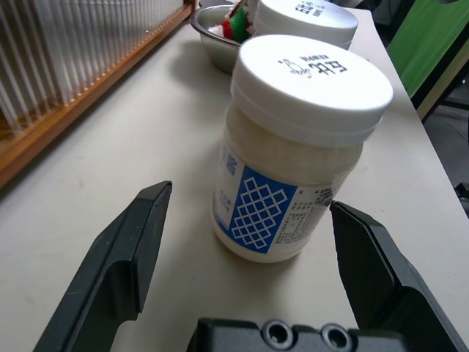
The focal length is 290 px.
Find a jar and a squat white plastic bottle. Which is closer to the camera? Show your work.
Jar: at (318, 20), depth ≈ 15.5 cm
Squat white plastic bottle: at (306, 105), depth ≈ 8.5 cm
Comparison: 8.5 < 15.5
Answer: squat white plastic bottle
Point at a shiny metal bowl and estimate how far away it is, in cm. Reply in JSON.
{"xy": [222, 50], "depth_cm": 27.3}
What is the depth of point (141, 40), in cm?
28.2
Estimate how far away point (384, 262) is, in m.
0.075
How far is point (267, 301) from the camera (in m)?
0.134
